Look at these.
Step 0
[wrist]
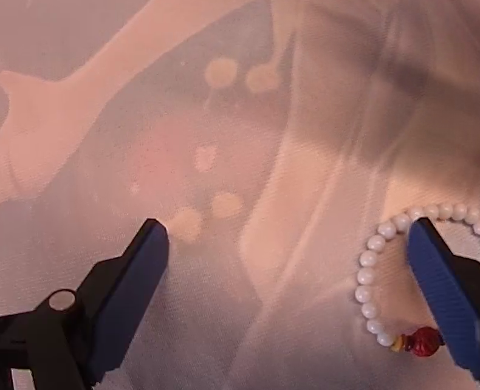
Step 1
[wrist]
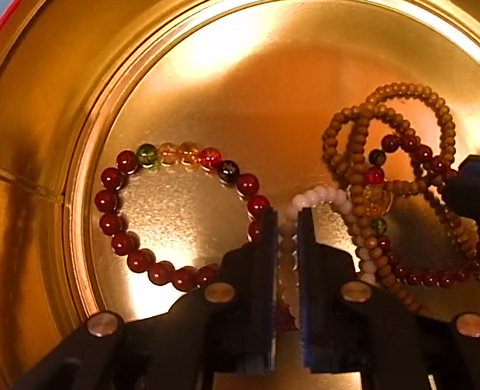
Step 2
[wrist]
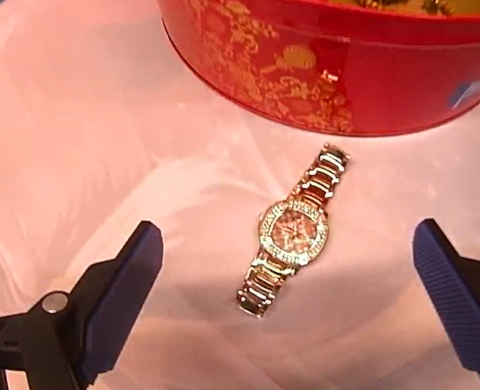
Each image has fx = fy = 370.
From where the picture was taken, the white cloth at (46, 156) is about 195 mm away.
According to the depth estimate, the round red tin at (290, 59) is 139 mm from the camera.
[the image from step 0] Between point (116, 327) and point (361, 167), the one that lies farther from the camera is point (361, 167).
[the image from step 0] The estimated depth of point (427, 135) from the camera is 127 mm.
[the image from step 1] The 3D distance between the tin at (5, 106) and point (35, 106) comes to 18 mm.
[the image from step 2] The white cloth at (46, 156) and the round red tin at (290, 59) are 147 mm apart.
